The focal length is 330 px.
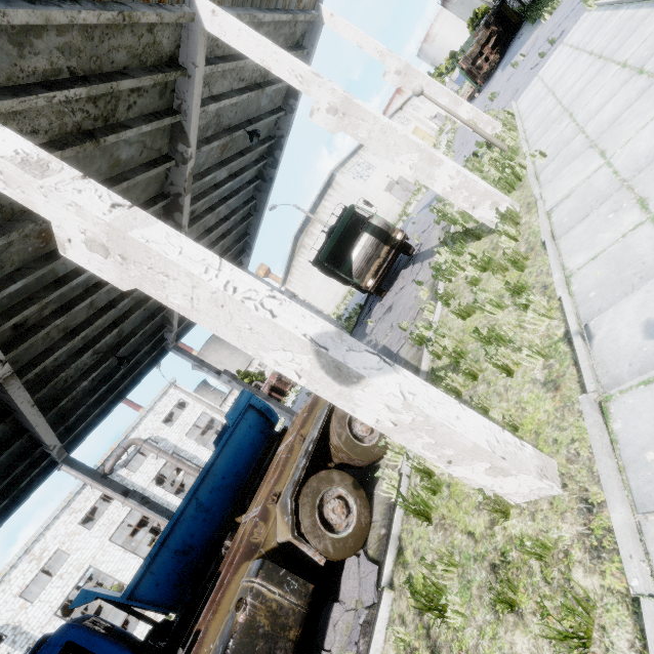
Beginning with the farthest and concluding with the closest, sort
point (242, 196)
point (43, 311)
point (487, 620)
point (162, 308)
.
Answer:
point (242, 196)
point (162, 308)
point (43, 311)
point (487, 620)

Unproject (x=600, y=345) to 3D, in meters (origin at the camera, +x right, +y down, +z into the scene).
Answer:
(2.69, 0.19, 3.23)

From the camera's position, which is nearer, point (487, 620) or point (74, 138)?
point (487, 620)

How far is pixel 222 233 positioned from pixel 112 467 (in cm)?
2271

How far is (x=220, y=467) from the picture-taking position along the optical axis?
948 centimetres

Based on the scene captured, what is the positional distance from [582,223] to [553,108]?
6.28 metres

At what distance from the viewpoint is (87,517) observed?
32.9 m

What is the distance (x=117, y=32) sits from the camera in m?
5.73

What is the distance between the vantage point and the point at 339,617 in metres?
4.67

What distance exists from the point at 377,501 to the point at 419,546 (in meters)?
1.60

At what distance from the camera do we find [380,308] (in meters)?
15.4

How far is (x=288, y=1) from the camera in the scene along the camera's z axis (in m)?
9.77

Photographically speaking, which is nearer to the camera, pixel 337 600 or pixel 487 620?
pixel 487 620

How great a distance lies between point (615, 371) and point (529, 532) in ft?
5.28

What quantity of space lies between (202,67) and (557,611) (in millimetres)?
10414

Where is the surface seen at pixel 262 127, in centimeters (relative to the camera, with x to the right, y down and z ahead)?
(-264, -823, 1353)

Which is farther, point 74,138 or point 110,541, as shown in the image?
point 110,541

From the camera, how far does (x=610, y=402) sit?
2.83m

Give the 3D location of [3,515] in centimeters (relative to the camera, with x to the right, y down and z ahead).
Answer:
(-1072, 623, 1087)

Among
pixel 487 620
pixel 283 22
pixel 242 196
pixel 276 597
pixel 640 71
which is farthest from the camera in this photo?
pixel 242 196

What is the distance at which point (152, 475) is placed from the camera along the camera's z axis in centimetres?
2802

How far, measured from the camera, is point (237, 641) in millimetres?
3755

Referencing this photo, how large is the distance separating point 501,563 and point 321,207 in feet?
113
